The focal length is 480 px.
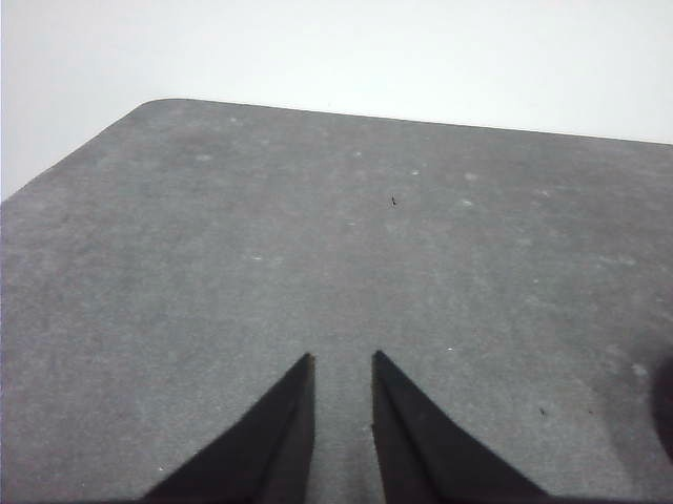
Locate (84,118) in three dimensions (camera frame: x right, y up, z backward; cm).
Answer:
(-38.5, 20.0, -71.1)

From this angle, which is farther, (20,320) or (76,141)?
(76,141)

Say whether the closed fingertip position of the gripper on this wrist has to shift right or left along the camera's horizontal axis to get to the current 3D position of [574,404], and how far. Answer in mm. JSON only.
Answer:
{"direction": "right", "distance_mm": 131}

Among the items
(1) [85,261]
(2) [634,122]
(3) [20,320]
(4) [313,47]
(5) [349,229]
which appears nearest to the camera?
(3) [20,320]

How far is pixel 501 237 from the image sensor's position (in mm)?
435

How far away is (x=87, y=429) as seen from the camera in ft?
0.769

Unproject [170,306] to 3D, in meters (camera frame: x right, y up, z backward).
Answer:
(-0.115, -0.035, -0.316)

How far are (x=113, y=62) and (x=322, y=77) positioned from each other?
0.292 meters

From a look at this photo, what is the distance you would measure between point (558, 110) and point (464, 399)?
57.6 centimetres

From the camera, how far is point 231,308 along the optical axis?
1.049 feet

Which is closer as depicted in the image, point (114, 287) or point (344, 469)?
point (344, 469)

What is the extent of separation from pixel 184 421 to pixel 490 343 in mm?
191

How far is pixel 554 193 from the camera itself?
0.530 meters

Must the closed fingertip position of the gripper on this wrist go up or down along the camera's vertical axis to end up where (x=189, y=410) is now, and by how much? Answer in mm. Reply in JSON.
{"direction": "down", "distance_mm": 52}

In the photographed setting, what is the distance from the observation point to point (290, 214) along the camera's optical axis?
1.436 feet

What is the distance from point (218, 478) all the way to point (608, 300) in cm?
36.6

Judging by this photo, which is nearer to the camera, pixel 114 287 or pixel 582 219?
pixel 114 287

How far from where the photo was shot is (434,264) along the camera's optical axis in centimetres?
38.7

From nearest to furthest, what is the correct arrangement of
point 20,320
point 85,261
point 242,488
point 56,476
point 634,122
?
point 242,488, point 56,476, point 20,320, point 85,261, point 634,122

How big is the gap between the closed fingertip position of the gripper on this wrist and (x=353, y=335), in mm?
187

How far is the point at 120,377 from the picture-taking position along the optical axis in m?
0.264

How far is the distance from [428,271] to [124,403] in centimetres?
23.1

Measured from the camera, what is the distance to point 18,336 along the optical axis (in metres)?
0.282

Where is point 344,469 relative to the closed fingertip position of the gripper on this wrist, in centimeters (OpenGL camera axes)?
(-0.1, -7.4, -10.5)

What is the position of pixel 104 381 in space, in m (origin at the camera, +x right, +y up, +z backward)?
(-0.130, -0.070, -0.260)

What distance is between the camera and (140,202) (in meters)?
0.433

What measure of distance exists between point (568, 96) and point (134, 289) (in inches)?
25.25
